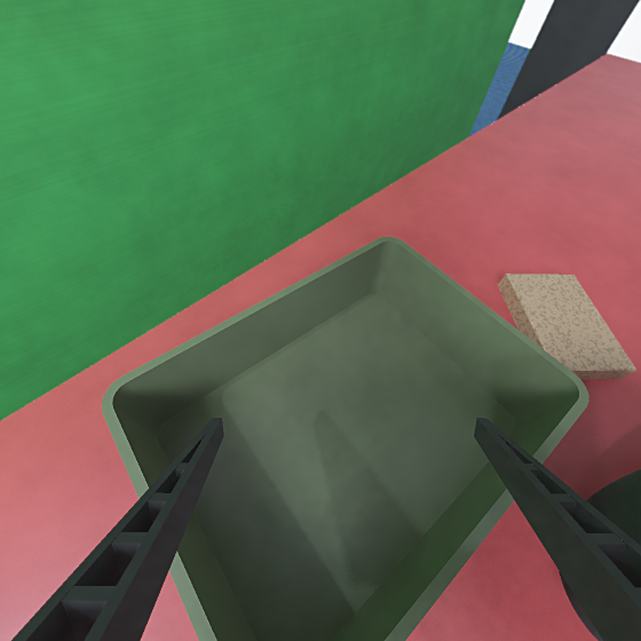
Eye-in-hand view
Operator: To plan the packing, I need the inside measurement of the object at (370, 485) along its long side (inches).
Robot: 6.6 inches
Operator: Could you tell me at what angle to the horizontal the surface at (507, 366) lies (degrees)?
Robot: 90°
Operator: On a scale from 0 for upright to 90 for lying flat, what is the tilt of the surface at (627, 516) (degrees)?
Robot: 5°
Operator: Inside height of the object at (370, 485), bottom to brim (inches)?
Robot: 2.0 inches
